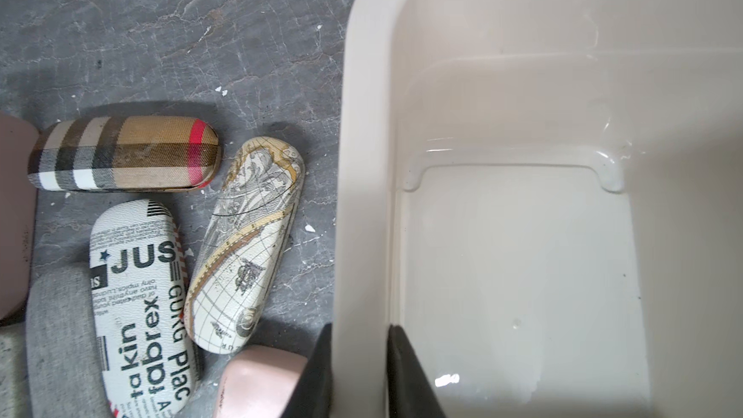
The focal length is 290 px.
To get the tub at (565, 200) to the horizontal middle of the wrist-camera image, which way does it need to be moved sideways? left
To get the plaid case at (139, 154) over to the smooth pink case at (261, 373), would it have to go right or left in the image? right
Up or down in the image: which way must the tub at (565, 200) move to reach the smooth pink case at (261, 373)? down
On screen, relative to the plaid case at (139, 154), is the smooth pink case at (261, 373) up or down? down
